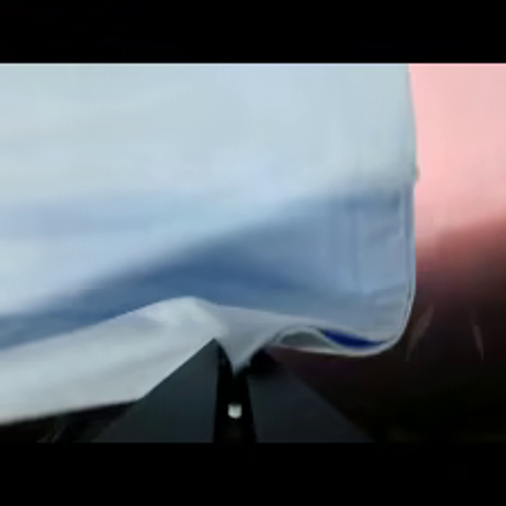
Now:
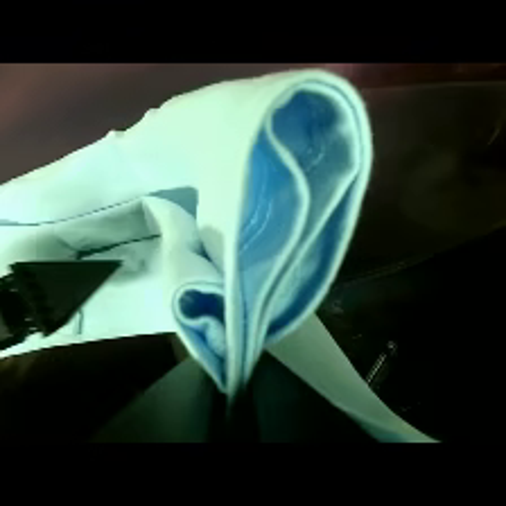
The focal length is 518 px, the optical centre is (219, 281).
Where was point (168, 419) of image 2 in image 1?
on the gripper
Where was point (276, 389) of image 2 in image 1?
on the gripper
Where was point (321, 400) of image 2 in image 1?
on the gripper
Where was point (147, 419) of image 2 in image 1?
on the gripper
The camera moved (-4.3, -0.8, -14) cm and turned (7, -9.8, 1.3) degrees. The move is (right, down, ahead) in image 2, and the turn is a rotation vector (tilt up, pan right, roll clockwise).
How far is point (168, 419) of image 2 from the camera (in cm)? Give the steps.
Match in image 1: it moves with the camera, so can't triangulate
Estimated depth ~ 12.9 cm
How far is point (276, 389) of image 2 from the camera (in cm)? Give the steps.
Match in image 1: it moves with the camera, so can't triangulate
Estimated depth ~ 15.3 cm
